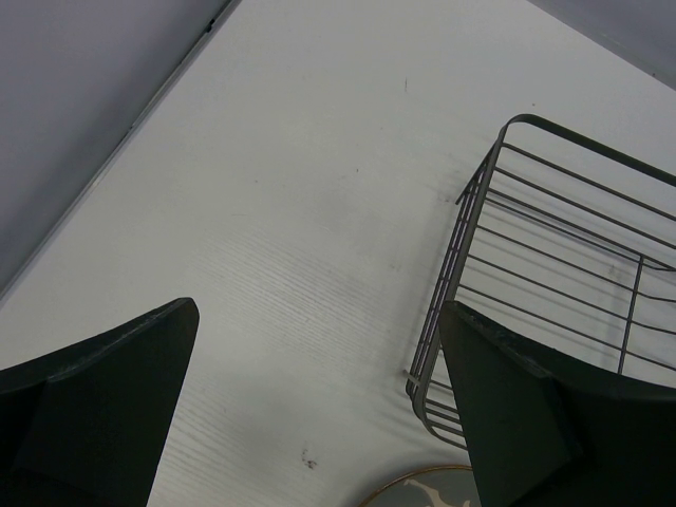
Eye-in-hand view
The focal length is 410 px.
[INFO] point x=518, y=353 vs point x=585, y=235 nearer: Point x=518, y=353
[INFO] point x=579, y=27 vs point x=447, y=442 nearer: Point x=447, y=442
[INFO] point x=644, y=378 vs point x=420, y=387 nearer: Point x=420, y=387
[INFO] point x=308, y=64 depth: 42.4 cm
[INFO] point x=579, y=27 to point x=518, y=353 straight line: 57.5 cm
